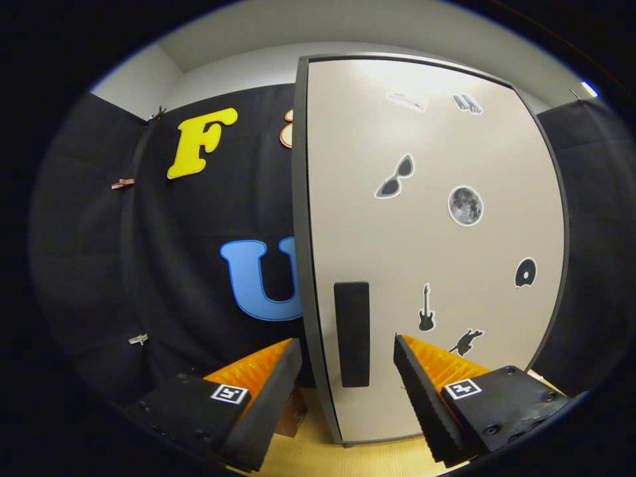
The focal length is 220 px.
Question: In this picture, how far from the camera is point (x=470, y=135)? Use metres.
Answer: 0.184

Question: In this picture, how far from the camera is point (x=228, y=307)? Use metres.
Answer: 0.728

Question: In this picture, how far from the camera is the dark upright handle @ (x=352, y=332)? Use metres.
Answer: 0.201

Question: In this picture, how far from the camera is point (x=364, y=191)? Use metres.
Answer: 0.205

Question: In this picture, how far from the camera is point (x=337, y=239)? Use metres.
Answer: 0.209

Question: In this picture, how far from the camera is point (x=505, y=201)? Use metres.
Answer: 0.179

